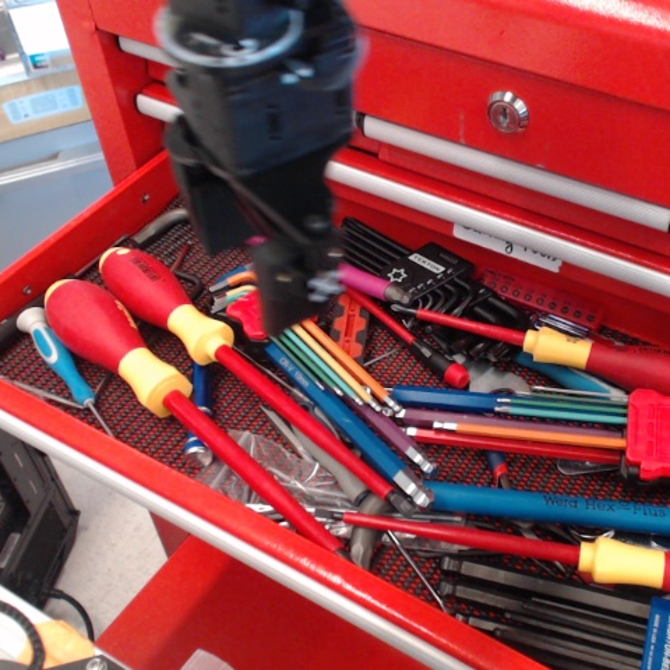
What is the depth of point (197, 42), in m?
0.225
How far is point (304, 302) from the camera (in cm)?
27.1
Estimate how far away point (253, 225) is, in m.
0.283
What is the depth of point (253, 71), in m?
0.234
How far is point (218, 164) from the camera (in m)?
0.263
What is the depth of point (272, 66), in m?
0.237
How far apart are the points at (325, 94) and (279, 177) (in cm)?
2.9
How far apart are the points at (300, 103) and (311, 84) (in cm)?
0.7
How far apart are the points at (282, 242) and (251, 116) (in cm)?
4.2
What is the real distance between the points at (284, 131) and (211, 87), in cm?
2.5
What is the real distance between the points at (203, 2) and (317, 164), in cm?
6.0
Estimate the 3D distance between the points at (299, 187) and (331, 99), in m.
0.028
